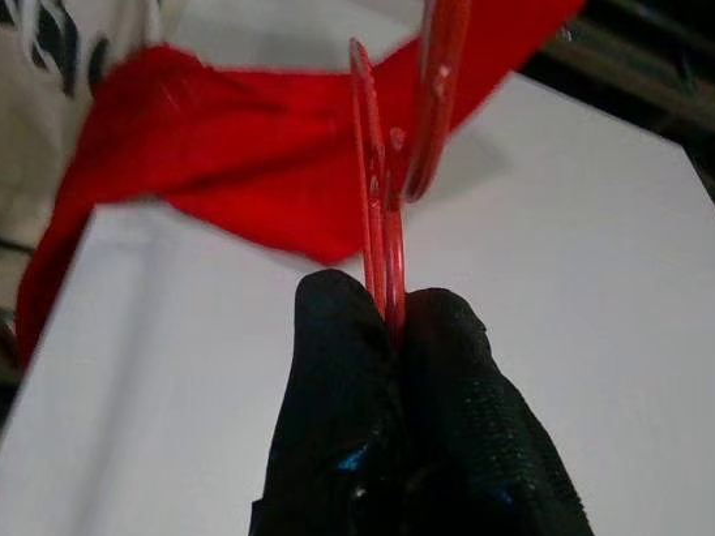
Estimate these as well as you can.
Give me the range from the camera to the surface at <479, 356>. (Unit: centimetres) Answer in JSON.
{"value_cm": 7.2}
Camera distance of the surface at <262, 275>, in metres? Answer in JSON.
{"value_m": 0.330}
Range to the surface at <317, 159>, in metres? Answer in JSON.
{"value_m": 0.383}
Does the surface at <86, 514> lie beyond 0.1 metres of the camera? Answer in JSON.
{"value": true}
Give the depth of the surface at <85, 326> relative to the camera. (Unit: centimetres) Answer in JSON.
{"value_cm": 26.9}
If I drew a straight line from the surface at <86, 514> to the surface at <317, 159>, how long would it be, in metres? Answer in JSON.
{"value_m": 0.258}
